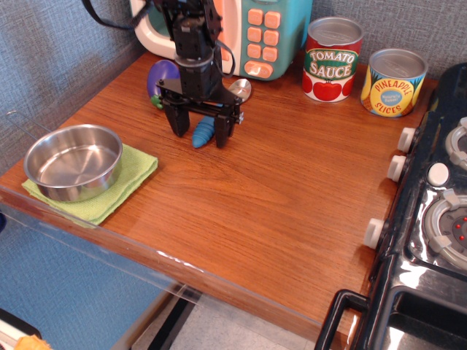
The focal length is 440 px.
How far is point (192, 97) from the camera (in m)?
0.47
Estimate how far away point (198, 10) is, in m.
0.39
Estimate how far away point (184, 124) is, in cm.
53.5
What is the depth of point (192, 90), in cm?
46.8
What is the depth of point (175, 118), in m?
0.51
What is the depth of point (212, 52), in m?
0.45
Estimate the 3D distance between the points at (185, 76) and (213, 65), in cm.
3.1
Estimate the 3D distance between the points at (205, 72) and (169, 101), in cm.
6.5
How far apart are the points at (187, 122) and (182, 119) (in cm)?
1.7
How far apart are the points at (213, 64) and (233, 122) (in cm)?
6.5
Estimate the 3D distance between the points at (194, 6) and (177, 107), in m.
0.14
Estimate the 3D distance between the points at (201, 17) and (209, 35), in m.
0.03
